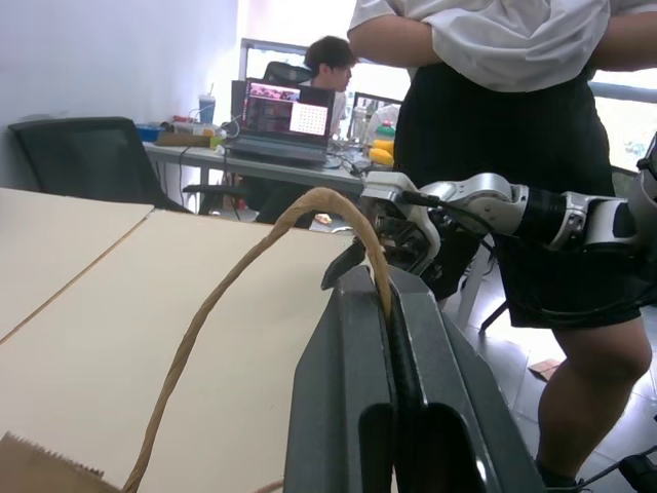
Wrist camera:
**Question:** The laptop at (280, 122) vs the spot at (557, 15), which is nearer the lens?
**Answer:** the spot at (557, 15)

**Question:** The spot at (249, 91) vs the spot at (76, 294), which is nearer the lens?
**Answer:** the spot at (76, 294)

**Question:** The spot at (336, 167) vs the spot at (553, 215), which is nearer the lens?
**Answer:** the spot at (553, 215)

